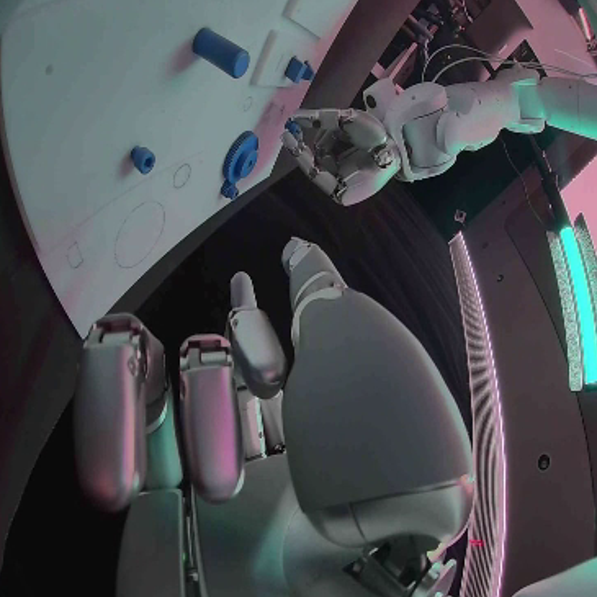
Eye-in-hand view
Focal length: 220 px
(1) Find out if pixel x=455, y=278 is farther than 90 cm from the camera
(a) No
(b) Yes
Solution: b
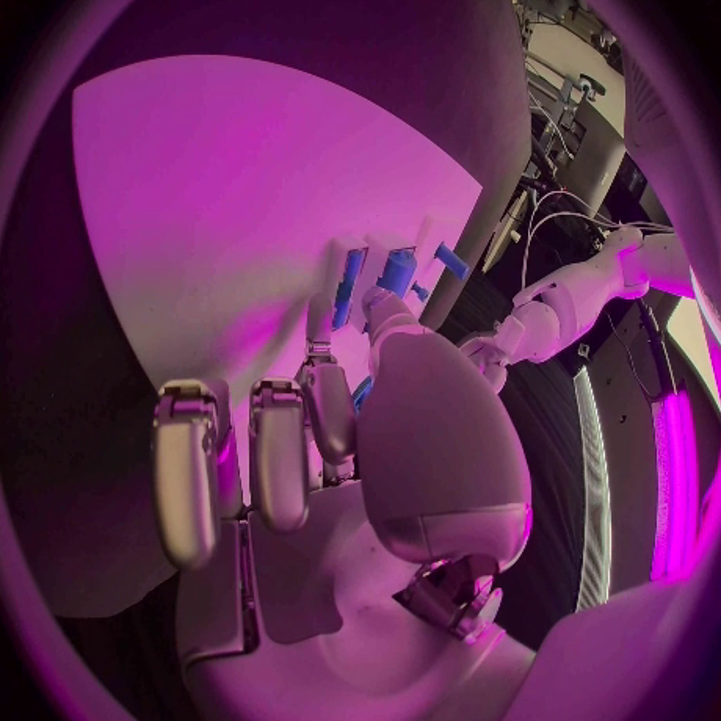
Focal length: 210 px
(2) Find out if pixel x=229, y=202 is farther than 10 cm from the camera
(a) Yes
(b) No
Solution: b
